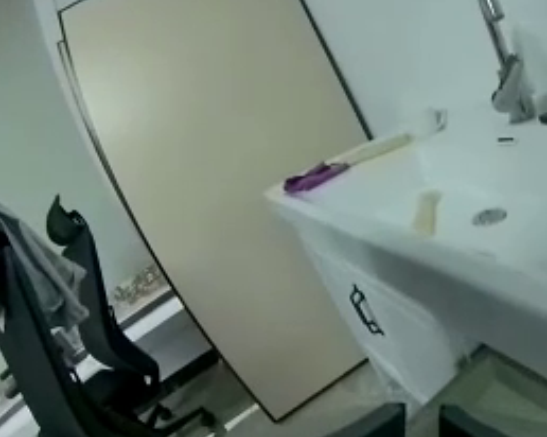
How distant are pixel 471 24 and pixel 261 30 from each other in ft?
2.85

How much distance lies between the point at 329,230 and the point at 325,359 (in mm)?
1028

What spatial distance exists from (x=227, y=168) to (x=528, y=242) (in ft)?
3.47

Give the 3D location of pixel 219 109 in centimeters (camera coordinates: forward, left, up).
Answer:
(124.2, 21.0, 39.3)

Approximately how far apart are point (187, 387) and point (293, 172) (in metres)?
1.60

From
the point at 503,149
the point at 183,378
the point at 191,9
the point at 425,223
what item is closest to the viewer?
the point at 503,149

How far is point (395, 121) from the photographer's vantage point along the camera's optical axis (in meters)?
1.02

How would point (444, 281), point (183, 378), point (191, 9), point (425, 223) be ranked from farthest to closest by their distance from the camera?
point (183, 378), point (191, 9), point (425, 223), point (444, 281)

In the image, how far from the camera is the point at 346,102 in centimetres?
123.0

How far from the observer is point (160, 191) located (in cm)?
125.7

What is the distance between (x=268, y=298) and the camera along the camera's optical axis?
126.6 cm

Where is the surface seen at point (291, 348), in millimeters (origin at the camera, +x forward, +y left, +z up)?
(1266, -47, -516)

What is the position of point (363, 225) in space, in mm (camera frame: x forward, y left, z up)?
(331, -92, -7)

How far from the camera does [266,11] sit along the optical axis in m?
1.23

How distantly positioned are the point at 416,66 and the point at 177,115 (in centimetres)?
84.9

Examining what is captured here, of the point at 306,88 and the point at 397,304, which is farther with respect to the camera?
the point at 306,88

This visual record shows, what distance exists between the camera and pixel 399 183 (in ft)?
2.48

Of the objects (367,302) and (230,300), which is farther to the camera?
(230,300)

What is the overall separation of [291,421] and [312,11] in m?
1.66

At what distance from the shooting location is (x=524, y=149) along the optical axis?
0.42 m

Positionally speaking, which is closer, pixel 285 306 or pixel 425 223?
pixel 425 223

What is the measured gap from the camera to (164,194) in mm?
1258

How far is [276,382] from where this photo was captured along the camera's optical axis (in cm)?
127.9
